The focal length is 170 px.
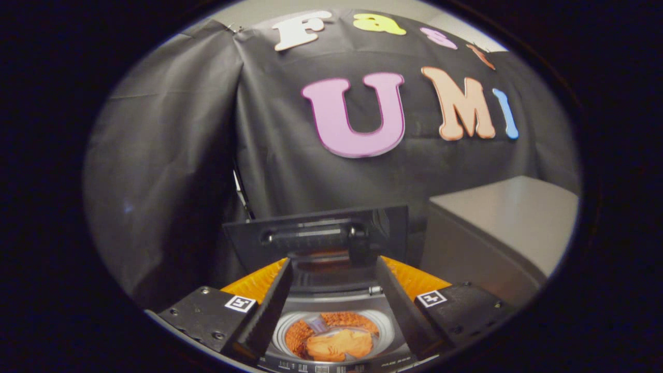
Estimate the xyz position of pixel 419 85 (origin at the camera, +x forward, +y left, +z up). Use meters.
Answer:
(0.376, -0.256, 0.383)

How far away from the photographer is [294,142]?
1.632 feet

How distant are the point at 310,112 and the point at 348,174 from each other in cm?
25.4

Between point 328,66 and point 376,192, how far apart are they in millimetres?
503

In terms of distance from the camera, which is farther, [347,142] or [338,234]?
[347,142]

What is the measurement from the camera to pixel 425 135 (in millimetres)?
444

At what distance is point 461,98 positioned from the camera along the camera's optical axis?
0.360 m

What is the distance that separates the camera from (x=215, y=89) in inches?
10.90

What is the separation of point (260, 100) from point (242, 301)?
23.38 inches

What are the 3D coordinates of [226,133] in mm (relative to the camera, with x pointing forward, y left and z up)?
(350, 289, 179)

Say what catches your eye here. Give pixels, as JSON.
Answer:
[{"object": "washing machine", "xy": [331, 303]}, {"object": "drum", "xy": [331, 331]}]

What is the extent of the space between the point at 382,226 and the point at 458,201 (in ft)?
0.482

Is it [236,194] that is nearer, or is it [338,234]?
[338,234]

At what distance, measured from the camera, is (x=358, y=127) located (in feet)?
1.532

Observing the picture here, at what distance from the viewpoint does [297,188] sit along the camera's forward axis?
53.5 centimetres

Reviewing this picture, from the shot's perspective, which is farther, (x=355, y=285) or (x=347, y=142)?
(x=347, y=142)

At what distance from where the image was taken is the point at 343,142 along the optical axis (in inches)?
19.16

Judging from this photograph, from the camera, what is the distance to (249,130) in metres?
0.398
